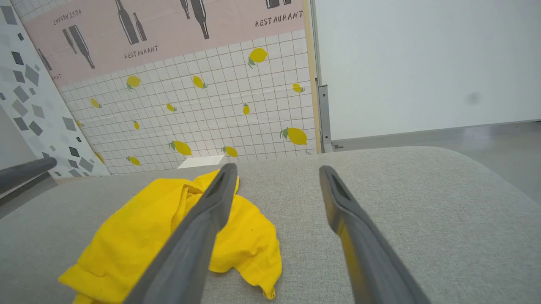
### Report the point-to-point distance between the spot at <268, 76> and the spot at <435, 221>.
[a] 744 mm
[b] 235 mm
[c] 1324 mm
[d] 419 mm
[a] 744 mm

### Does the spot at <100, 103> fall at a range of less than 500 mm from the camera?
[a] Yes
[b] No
[b] No

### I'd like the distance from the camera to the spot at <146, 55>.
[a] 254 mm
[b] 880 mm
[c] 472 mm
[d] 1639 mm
[b] 880 mm

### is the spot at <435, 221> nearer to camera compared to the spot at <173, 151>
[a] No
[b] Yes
[b] Yes

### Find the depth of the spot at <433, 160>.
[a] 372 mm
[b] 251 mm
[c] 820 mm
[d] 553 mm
[a] 372 mm

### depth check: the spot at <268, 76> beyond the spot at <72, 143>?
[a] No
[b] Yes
[a] No

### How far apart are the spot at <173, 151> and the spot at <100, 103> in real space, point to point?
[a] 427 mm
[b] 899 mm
[a] 427 mm

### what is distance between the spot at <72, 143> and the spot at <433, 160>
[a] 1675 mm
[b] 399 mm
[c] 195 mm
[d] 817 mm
[a] 1675 mm

